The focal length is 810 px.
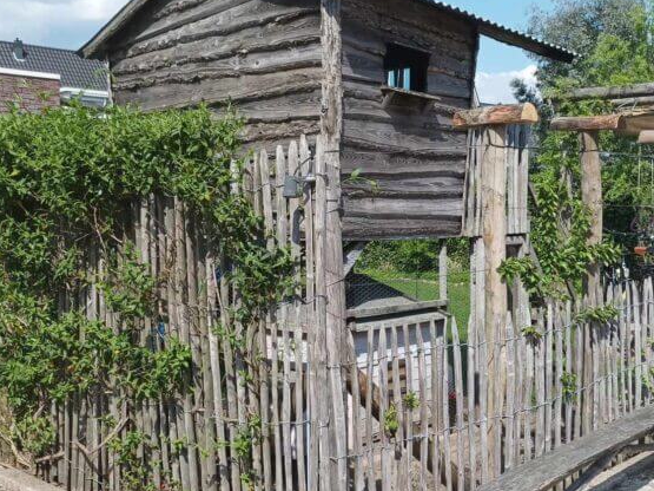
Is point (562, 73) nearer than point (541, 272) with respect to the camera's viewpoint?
No

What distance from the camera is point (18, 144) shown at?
5324mm

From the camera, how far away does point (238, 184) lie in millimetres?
4361

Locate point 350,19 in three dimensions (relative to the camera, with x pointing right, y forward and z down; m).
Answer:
(0.22, 7.63, -2.11)

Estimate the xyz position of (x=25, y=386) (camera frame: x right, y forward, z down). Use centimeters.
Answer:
(-214, 582, 100)

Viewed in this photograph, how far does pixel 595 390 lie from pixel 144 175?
355 centimetres

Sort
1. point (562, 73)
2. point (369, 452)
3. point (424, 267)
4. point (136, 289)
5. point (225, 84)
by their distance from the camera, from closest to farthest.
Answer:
point (369, 452) < point (136, 289) < point (225, 84) < point (424, 267) < point (562, 73)

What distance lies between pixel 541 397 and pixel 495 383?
552mm

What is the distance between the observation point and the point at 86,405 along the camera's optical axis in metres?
5.56

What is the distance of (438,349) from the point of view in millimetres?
4386

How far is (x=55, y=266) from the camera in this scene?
5472 millimetres

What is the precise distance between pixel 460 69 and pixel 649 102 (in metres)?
2.59

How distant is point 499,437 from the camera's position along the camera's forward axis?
5.01 m

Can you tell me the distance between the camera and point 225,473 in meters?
4.56

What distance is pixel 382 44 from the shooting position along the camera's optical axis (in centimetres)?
796

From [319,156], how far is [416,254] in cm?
1510

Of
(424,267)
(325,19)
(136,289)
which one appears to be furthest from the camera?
(424,267)

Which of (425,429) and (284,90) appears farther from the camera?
(284,90)

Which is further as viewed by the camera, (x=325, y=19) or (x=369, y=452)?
(x=325, y=19)

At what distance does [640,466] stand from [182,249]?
392cm

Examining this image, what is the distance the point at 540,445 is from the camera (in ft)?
17.7

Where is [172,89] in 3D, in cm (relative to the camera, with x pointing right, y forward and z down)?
(-180, 956, -182)

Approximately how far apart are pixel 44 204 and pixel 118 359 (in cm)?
115
